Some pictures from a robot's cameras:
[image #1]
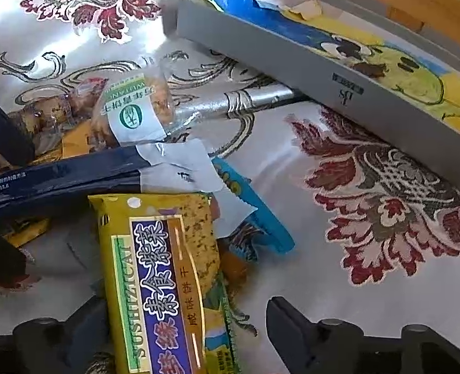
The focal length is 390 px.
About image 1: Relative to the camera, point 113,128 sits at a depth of 20 cm.
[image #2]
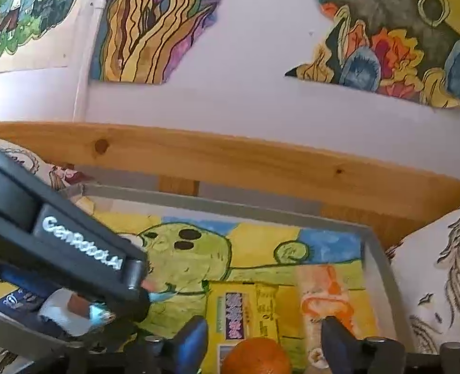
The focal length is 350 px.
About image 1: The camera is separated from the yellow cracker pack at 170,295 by 15 cm.
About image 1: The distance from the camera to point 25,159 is 20 cm.
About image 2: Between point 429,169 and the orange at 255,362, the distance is 36 cm.
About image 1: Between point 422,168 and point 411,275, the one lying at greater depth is point 422,168.
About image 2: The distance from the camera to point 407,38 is 39 cm.
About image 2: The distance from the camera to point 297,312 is 22 cm.
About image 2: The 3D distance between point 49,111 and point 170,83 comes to 21 cm.
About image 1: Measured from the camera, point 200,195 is 18 cm away.
